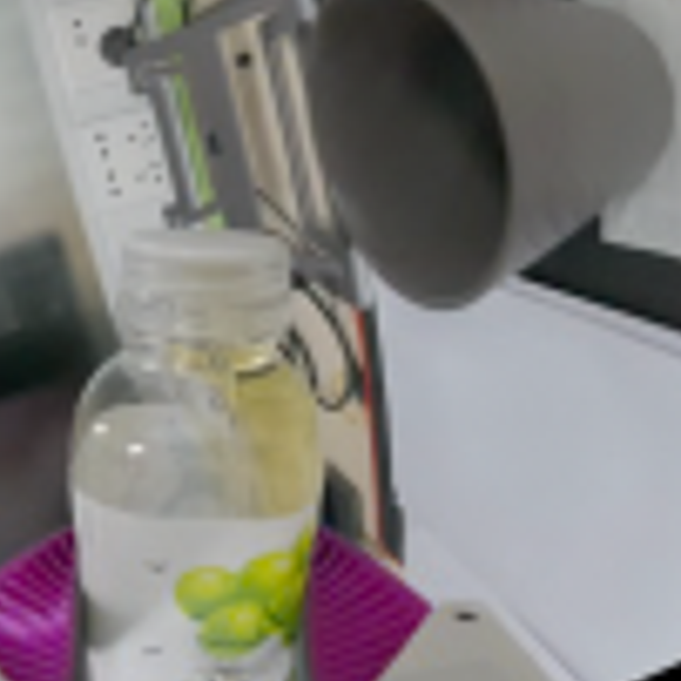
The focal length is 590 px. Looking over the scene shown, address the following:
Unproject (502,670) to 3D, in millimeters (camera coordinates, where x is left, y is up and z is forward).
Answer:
(-30, -53, 82)

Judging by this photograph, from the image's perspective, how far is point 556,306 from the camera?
0.242m

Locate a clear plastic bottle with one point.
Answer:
[192, 515]

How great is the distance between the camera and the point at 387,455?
1.480 feet

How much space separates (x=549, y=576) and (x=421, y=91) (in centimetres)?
26.2

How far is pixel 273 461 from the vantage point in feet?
0.342

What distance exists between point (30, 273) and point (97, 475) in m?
0.486

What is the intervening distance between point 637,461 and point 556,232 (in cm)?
14.5

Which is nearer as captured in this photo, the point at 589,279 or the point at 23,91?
the point at 589,279

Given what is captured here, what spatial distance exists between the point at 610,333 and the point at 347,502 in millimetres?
385

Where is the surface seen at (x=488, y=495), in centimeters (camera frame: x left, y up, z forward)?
(-9.1, -9.1, 33.4)

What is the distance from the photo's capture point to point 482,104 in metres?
0.188

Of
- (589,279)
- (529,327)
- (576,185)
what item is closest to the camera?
(576,185)

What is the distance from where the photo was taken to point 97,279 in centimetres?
54.3

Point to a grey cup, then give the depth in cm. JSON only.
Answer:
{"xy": [461, 124], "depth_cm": 18.7}

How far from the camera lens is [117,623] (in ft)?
0.345

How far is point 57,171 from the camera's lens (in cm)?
48.8

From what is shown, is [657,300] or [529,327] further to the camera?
[529,327]

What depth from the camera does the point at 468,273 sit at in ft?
0.503
